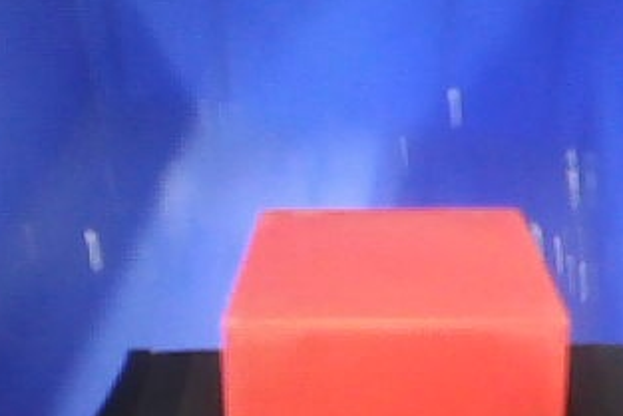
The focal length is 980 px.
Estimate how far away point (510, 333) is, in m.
0.097
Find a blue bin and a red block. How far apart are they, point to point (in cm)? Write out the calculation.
Blue bin: at (36, 112), depth ≈ 55.1 cm
Red block: at (399, 339), depth ≈ 9.7 cm
Offset in the image plane ≈ 20.2 cm
Depth offset = 55.1 − 9.7 = 45.4 cm
Straight-line distance = √(offset in the image plane² + depth offset²) = √(20.2² + 45.4²) = 49.7 cm
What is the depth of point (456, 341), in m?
0.097
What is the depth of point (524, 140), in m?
0.610
